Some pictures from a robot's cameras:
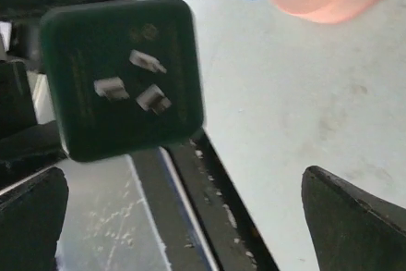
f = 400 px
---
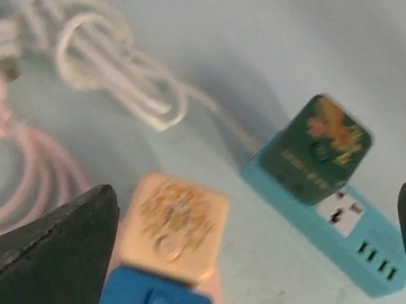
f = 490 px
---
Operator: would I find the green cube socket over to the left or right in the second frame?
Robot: right
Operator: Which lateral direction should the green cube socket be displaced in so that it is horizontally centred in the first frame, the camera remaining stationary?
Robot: right
